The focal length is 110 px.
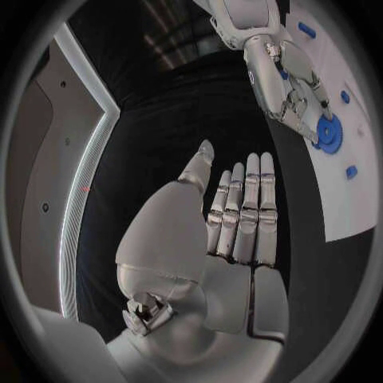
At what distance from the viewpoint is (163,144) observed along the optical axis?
766 millimetres

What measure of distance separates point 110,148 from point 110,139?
7.69 inches

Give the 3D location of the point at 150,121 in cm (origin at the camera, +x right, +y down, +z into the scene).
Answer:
(-42.1, -55.0, 94.0)

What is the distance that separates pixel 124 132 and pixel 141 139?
381 mm

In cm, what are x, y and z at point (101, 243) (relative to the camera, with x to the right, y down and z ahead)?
(-67.9, 30.8, 60.5)

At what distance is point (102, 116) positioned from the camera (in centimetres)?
102.0

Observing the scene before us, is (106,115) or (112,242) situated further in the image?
(106,115)

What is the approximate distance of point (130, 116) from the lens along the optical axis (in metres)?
1.133

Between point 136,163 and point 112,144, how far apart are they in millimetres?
610

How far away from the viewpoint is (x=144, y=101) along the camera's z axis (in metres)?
1.192

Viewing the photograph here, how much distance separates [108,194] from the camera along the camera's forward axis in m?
0.744

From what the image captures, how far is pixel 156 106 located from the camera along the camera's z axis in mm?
1028

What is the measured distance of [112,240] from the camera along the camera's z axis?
1.966ft

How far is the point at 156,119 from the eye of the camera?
927 mm

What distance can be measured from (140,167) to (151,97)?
990 millimetres

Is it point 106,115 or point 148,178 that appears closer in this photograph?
point 148,178

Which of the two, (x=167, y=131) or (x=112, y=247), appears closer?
(x=112, y=247)
